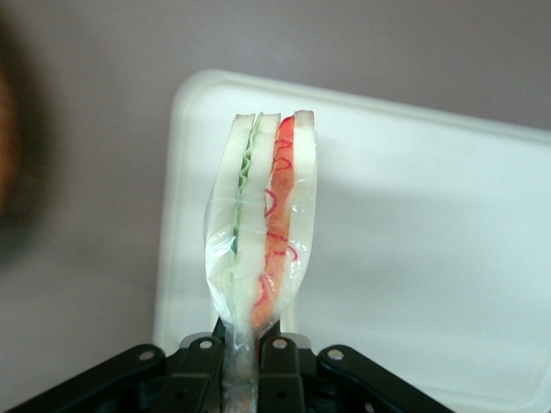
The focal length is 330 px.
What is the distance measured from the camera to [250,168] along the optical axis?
5.96 inches

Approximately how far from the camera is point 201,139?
0.27 m

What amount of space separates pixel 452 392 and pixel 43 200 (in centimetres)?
41.9

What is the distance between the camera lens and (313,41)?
0.815 feet

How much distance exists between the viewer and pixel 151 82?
258mm

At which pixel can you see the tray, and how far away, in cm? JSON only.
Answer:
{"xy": [430, 258], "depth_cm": 29.0}

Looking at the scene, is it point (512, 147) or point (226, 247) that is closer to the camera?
point (226, 247)

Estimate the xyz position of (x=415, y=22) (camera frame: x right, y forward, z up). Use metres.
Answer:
(0.101, 0.243, 0.138)

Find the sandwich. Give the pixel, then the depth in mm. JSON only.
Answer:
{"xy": [263, 232], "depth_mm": 134}

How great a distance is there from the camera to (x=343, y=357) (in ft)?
0.35

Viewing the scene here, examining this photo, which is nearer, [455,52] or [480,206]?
[455,52]

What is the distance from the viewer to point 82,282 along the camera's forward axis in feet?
0.99

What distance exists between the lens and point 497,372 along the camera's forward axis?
0.32 metres

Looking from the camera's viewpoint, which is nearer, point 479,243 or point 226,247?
point 226,247

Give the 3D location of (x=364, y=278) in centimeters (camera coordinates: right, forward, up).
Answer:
(7.7, 29.6, -6.0)

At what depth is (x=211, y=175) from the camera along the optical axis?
0.901 ft

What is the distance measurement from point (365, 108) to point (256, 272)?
0.18m

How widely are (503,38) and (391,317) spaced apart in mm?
241

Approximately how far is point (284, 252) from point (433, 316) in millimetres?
237
